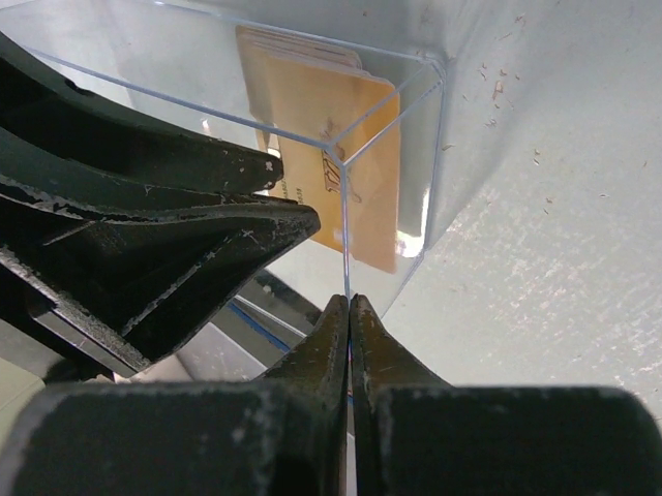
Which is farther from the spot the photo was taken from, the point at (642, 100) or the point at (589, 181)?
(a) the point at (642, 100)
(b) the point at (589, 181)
(b)
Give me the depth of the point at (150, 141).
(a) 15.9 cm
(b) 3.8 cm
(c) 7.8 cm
(a)
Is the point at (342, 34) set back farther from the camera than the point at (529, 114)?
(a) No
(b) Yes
(b)
